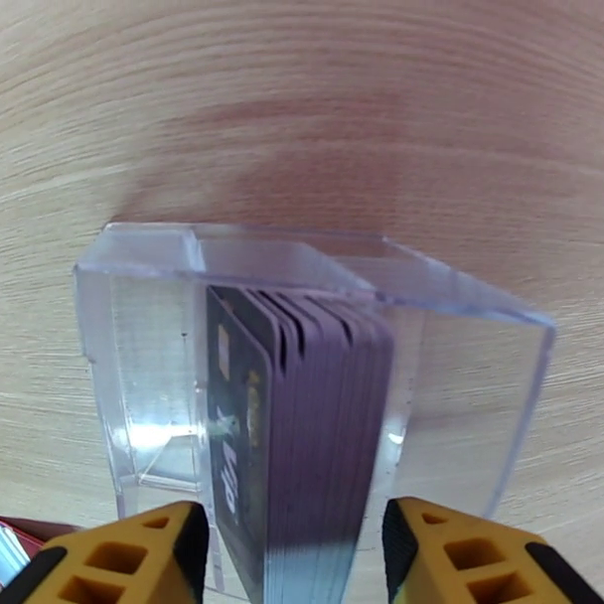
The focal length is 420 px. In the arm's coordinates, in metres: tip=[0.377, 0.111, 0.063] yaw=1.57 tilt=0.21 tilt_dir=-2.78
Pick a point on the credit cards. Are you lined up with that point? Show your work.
Credit cards: at (306, 428)
Spot straight below the gripper: (300, 519)
Gap right in the image ≈ 0.002 m
Gap up in the image ≈ 0.031 m
Image right, in the arm's axes = (cos(yaw), sin(yaw)) = (cos(1.57), sin(1.57)) = (0.001, 1.000)
Image up, in the arm's axes = (-sin(yaw), cos(yaw)) = (-1.000, 0.001)
Move = gap right × image right + gap up × image up = 0.002 × (0.001, 1.000) + 0.031 × (-1.000, 0.001) = (-0.031, 0.002) m
New position = tip + move = (0.377, 0.111) + (-0.031, 0.002) = (0.346, 0.113) m
Distance to move = √((-0.031)² + 0.002²) = 0.031 m
Lined up (within 0.02 m)? 0.031 ≥ 0.02, so no
